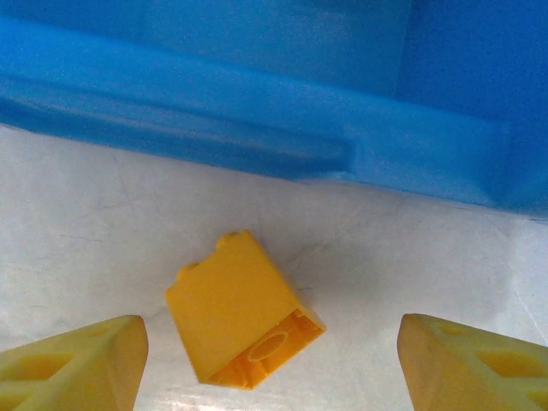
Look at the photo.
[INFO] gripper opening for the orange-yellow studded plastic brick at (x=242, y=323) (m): 0.031
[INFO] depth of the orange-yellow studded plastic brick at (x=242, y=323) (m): 0.087
